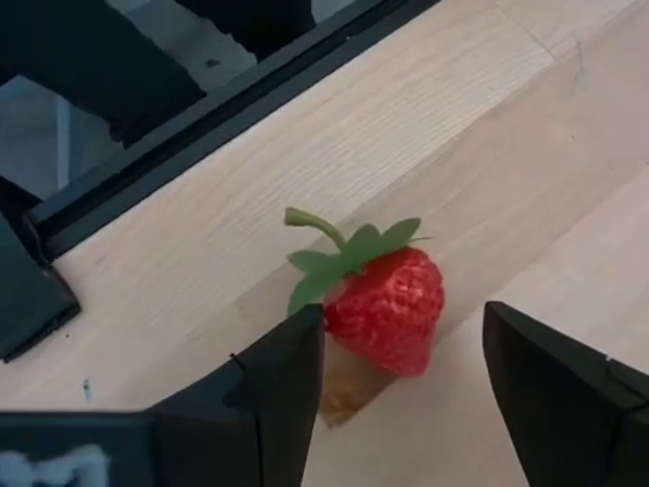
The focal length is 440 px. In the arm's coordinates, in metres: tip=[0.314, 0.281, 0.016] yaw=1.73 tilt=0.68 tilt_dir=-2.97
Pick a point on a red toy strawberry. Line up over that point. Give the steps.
Red toy strawberry: at (386, 310)
Where the gripper would land: (402, 320)
Error right in the image ≈ -0.005 m
Error up in the image ≈ 0.002 m
Image right, in the arm's axes = (cos(yaw), sin(yaw)) = (cos(1.73), sin(1.73)) = (-0.159, 0.987)
Image up, in the arm's axes = (-sin(yaw), cos(yaw)) = (-0.987, -0.159)
Move = error right × image right + error up × image up = -0.005 × (-0.159, 0.987) + 0.002 × (-0.987, -0.159) = (-0.001, -0.005) m
Goal = tip + move = (0.314, 0.281) + (-0.001, -0.005) = (0.313, 0.276) m
Distance to move = √((-0.001)² + (-0.005)²) = 0.005 m
Lined up already (within 0.02 m)? 0.005 < 0.02, so yes
